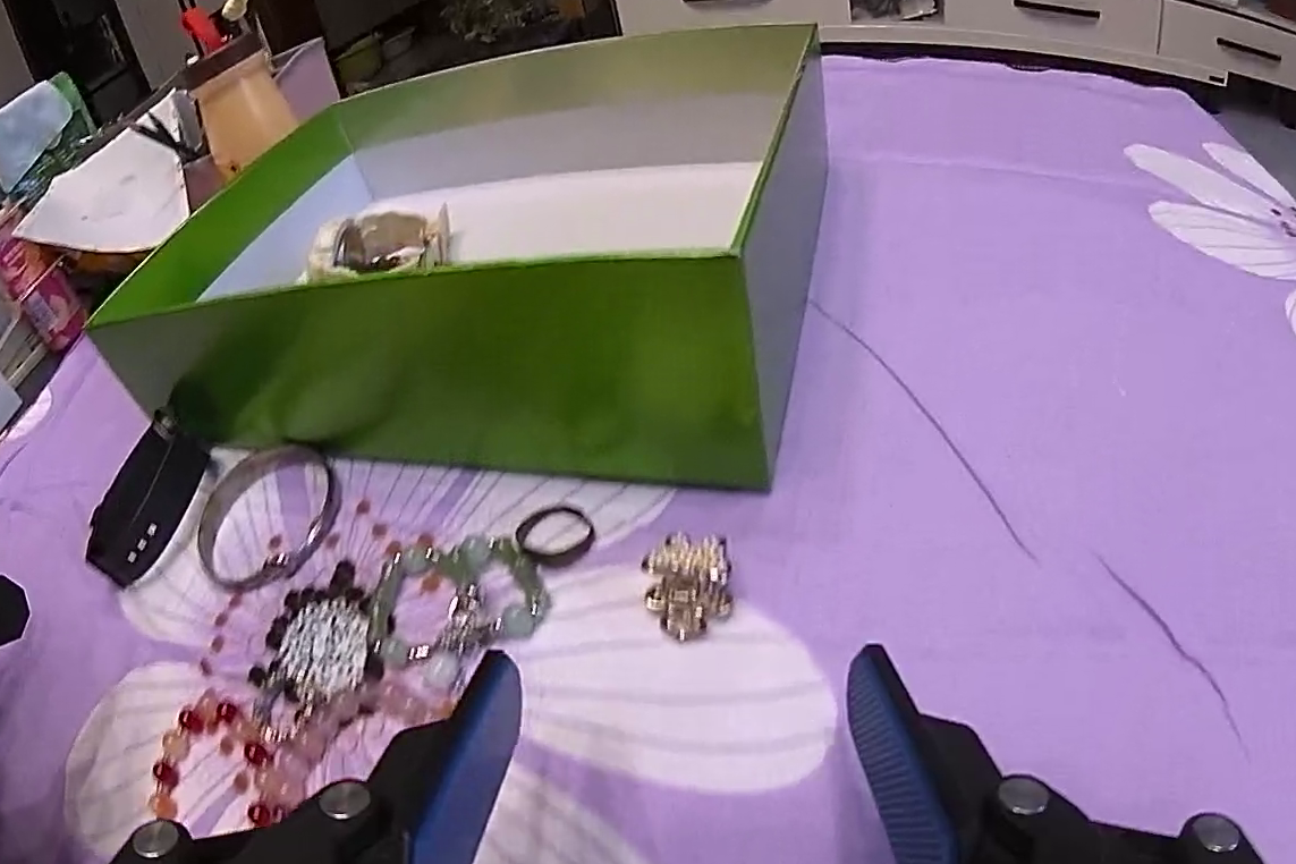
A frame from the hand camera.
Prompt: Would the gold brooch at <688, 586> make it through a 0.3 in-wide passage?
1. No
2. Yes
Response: 1. No

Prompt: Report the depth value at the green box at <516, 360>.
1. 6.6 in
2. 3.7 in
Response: 1. 6.6 in

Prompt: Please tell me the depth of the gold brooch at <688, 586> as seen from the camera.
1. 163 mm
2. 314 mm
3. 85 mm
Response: 1. 163 mm

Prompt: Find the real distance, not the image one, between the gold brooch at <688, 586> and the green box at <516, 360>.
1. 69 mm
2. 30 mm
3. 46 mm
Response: 1. 69 mm

